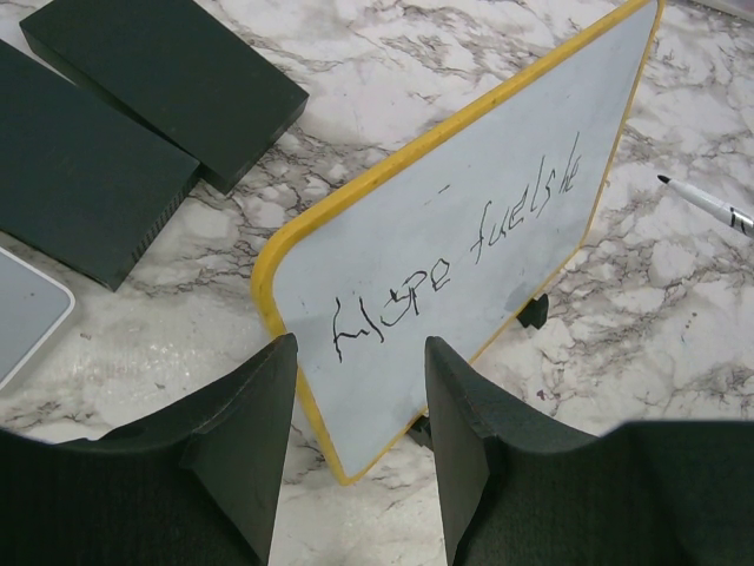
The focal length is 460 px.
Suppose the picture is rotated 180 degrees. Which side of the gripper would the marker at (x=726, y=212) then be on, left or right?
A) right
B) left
B
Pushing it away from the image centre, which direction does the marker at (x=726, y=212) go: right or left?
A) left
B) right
B
